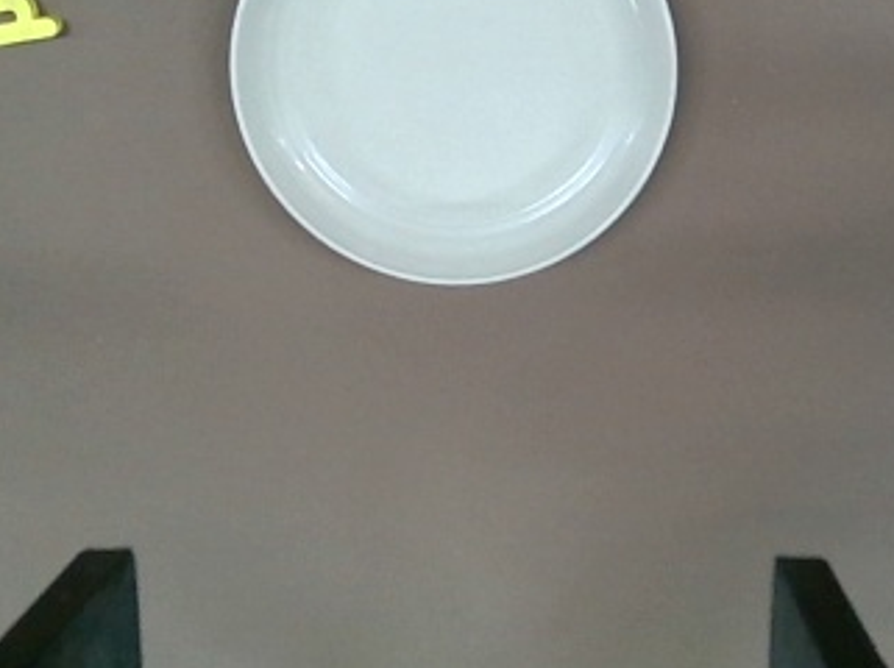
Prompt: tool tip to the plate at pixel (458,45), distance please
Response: roughly 35.5 cm

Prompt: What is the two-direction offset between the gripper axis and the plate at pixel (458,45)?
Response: left: 2.2 cm / up: 8.6 cm

